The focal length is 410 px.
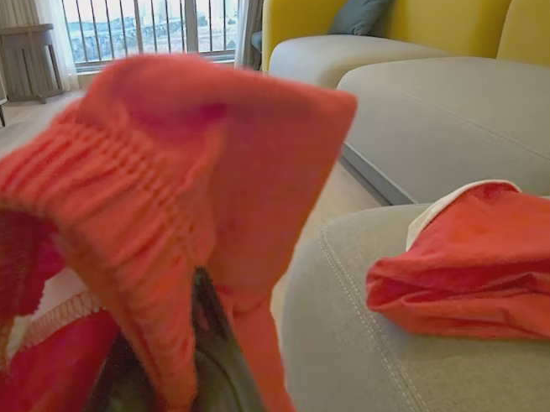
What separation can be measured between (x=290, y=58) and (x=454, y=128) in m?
1.52

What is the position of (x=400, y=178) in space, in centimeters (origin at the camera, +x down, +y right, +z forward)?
(-7.2, 32.2, 122.5)

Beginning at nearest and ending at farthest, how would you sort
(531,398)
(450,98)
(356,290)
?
(531,398), (356,290), (450,98)

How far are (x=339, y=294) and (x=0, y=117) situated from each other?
276.0cm

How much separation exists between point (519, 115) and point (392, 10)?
5.951 ft

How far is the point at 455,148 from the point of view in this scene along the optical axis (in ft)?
3.29

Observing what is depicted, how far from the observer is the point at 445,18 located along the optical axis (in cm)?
206.1

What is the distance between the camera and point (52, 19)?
3097mm

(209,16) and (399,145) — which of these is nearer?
(399,145)

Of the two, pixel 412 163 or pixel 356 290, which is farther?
pixel 412 163

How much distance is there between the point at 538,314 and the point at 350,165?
4.604 ft

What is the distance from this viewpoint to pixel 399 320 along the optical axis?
35.1 cm

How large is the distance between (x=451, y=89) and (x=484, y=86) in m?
0.07

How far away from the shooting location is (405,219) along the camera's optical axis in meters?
0.53

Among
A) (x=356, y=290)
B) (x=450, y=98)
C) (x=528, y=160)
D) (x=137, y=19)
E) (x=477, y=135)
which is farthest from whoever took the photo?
(x=137, y=19)

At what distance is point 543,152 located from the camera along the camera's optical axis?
32.15 inches

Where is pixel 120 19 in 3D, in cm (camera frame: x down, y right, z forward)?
(-175.6, -142.1, 371.3)

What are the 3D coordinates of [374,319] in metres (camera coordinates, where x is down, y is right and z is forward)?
(0.097, 0.081, 0.384)

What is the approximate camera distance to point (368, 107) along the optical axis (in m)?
1.42

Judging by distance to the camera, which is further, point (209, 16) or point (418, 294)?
point (209, 16)

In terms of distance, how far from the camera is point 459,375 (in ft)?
1.04

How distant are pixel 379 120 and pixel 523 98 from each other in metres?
0.38

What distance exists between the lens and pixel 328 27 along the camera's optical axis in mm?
2903
